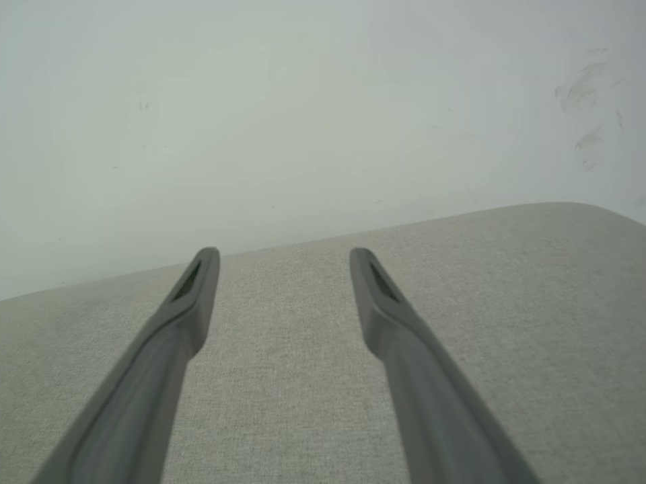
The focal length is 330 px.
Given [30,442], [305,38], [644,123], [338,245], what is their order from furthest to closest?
[644,123]
[305,38]
[338,245]
[30,442]

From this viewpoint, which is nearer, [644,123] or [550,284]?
[550,284]

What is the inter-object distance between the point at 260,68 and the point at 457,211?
44.5 centimetres

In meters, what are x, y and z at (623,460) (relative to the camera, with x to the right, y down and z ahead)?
(0.167, 0.122, 0.193)

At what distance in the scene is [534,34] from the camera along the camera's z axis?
1.767 feet

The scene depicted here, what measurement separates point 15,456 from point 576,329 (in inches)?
18.18

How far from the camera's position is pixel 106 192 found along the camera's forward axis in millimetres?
623

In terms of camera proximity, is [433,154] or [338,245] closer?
[338,245]

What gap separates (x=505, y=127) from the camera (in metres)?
0.60

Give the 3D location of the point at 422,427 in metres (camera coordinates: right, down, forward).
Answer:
(0.018, 0.034, 0.063)

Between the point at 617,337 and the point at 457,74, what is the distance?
45.4 cm

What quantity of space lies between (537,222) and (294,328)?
1.075 feet

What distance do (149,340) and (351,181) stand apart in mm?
580

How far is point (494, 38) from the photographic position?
53.9cm

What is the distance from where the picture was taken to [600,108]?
59.0cm

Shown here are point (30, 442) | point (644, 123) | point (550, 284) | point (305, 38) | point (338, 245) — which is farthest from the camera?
point (644, 123)

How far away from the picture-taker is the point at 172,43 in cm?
51.7

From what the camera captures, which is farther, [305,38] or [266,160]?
[266,160]

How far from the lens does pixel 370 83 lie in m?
0.56

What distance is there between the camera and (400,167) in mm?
618

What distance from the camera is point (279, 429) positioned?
0.23 metres

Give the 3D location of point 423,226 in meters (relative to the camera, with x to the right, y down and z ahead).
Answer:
(0.138, -0.022, 0.478)

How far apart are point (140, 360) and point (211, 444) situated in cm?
20.4
